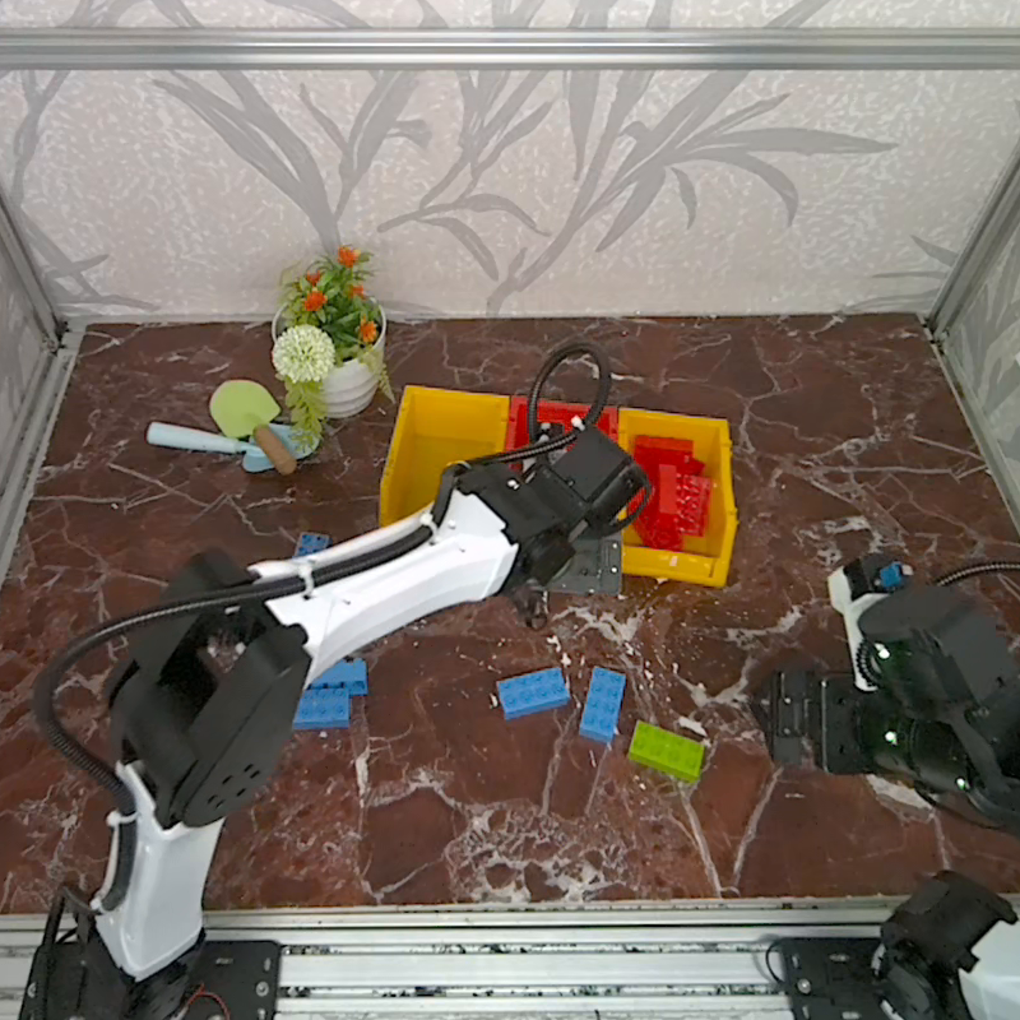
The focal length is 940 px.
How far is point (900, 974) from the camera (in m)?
0.661
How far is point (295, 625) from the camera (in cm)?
50.2
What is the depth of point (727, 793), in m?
0.854
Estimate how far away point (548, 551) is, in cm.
64.3
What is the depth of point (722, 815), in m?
0.840
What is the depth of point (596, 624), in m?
0.963
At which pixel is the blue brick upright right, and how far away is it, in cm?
(598, 721), 88.1 cm
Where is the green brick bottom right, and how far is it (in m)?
(655, 745), 0.866 m
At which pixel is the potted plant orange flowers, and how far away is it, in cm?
(329, 342), 101.1 cm
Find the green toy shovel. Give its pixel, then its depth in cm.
(239, 409), 113.6 cm
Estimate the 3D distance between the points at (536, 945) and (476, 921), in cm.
5.5
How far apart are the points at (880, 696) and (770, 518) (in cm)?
42.6
